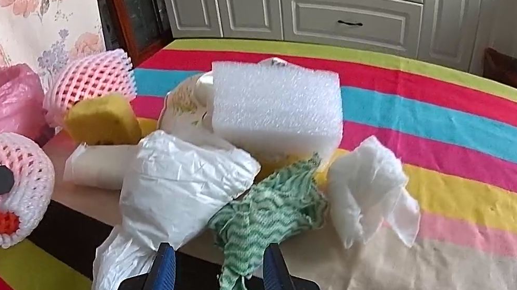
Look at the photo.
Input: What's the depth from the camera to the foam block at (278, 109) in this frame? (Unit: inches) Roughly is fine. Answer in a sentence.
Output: Judging by eye, the foam block at (278, 109) is 8 inches from the camera.
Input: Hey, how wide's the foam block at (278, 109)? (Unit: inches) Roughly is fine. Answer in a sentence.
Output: Side to side, the width of the foam block at (278, 109) is about 3 inches.
